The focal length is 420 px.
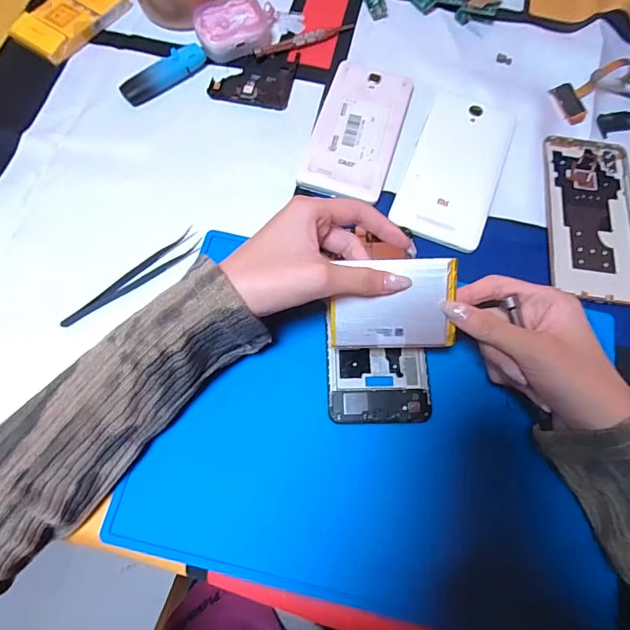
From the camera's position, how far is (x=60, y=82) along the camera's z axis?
1.255 feet

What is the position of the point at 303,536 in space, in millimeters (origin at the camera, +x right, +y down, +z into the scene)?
(-8, 150, 283)

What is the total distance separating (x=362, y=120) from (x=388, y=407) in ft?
0.811

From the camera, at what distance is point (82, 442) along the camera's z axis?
23.5 centimetres

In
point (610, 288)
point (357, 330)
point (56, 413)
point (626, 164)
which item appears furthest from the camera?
point (626, 164)

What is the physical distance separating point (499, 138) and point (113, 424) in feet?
1.238

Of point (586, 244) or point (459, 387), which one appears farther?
point (586, 244)

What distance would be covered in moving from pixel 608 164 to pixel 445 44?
0.191 metres

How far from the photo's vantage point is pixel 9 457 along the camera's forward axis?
0.221 m

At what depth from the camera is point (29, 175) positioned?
35.2cm

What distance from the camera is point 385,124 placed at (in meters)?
0.367

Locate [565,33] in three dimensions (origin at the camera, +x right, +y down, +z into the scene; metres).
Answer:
(0.247, -0.277, 0.411)

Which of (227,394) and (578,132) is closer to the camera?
(227,394)

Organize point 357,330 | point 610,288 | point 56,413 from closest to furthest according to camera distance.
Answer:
point 56,413
point 357,330
point 610,288

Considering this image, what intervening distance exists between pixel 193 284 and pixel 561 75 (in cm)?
40.4

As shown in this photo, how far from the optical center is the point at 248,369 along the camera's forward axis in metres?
0.299

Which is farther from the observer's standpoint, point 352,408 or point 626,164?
point 626,164

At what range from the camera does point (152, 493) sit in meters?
0.275

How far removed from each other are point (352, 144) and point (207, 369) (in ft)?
0.740

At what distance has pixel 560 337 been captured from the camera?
0.241m

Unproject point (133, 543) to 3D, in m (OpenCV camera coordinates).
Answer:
(-0.116, 0.146, 0.267)

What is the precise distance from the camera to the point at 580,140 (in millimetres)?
374

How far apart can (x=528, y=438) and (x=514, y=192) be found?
7.92 inches
